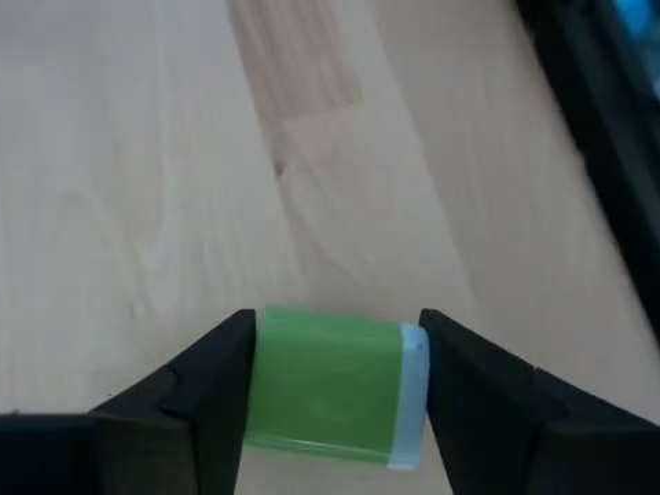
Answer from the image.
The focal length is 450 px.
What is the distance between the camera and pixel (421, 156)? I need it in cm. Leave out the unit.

14.6

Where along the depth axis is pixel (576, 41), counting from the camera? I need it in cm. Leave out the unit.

15.1

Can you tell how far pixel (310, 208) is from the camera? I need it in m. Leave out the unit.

0.140

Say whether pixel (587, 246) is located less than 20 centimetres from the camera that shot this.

Yes

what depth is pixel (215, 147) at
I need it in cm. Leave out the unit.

14.1

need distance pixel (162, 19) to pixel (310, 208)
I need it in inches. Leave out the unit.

3.3

